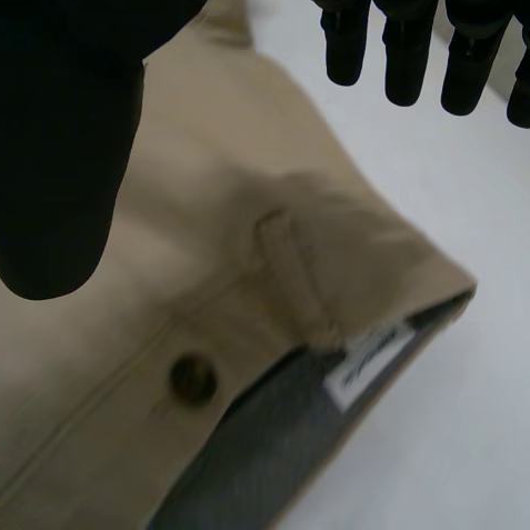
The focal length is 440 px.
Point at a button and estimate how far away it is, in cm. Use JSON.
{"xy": [195, 378], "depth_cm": 17.2}
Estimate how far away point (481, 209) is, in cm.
38.6
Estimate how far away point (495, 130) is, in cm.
53.0
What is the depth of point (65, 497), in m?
0.13
